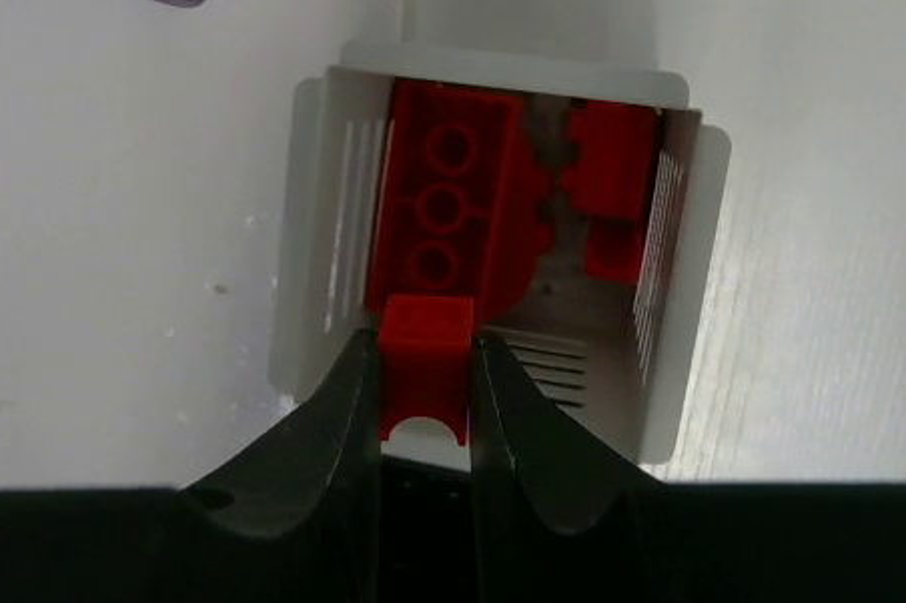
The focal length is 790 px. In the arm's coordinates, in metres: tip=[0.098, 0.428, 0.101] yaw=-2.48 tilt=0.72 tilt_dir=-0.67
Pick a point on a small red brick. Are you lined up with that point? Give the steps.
Small red brick: at (427, 341)
Where the gripper would land if it went straight down: (426, 348)
Offset right in the picture ≈ 0.002 m
Offset up in the picture ≈ 0.005 m
Picture right, in the arm's axes = (cos(yaw), sin(yaw)) = (cos(-2.48), sin(-2.48)) = (-0.789, -0.614)
Picture up, in the arm's axes = (-sin(yaw), cos(yaw)) = (0.614, -0.789)
Move = offset right × picture right + offset up × picture up = 0.002 × (-0.789, -0.614) + 0.005 × (0.614, -0.789) = (0.001, -0.005) m
Target = tip + move = (0.098, 0.428) + (0.001, -0.005) = (0.099, 0.423) m
Distance to move = √(0.001² + (-0.005)²) = 0.005 m
Lined up (within 0.02 m)? 0.005 < 0.02, so yes
